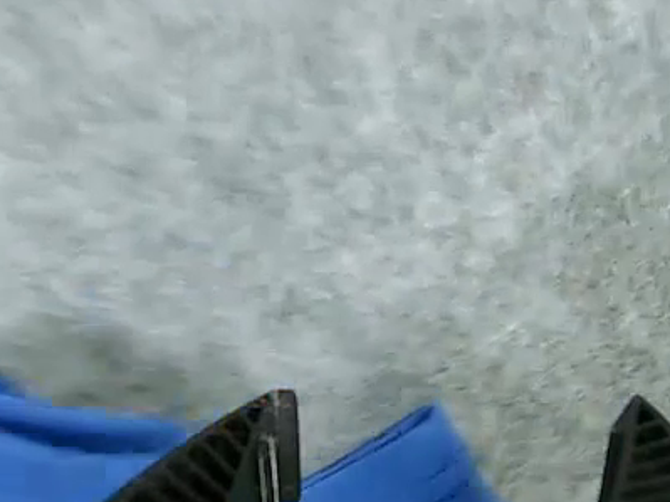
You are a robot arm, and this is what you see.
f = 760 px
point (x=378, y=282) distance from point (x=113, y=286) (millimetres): 62
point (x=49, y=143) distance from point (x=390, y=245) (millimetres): 80
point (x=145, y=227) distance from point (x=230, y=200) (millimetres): 20
